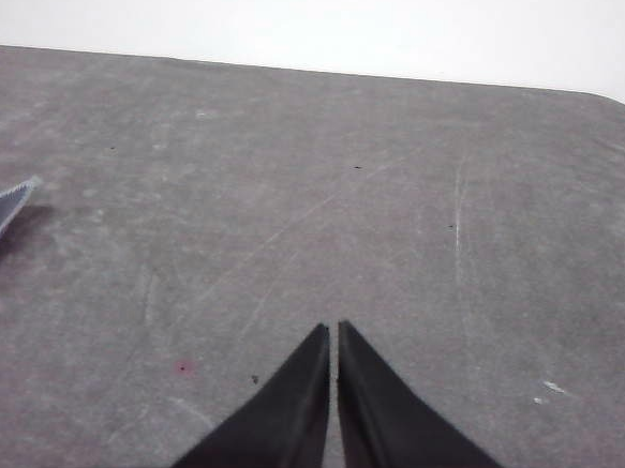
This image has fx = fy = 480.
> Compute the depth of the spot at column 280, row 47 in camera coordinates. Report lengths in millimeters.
The depth is 669 millimeters.
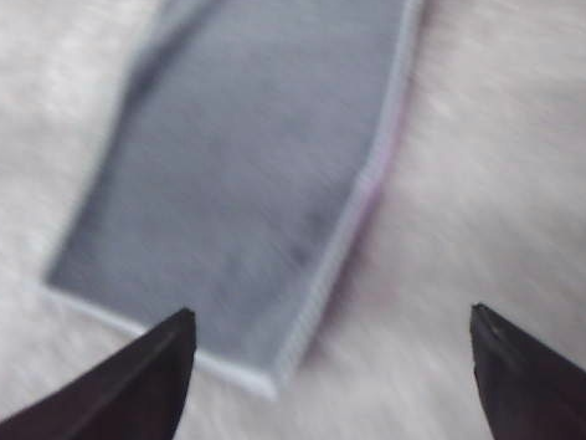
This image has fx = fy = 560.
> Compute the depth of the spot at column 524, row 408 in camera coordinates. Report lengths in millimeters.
The depth is 95 millimeters.
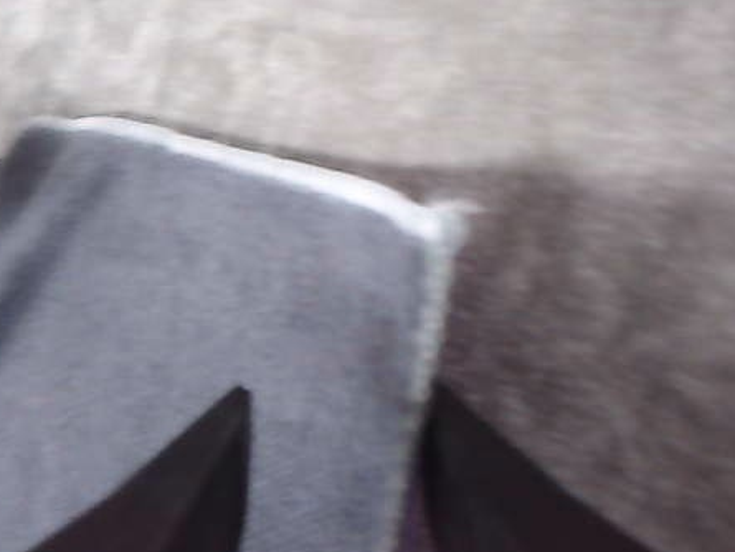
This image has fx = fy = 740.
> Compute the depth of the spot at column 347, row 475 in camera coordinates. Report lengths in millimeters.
The depth is 147 millimeters.
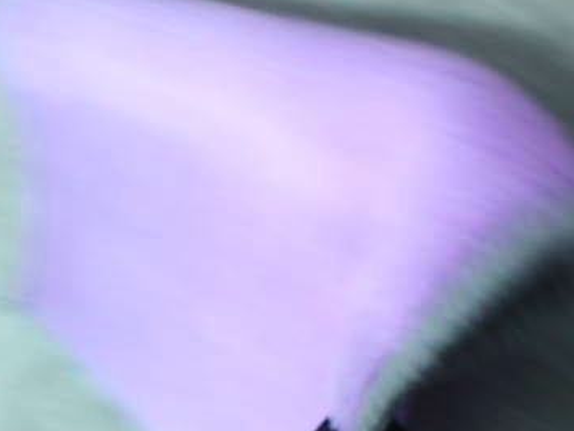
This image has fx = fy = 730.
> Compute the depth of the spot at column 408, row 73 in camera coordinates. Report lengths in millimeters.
The depth is 136 millimeters.
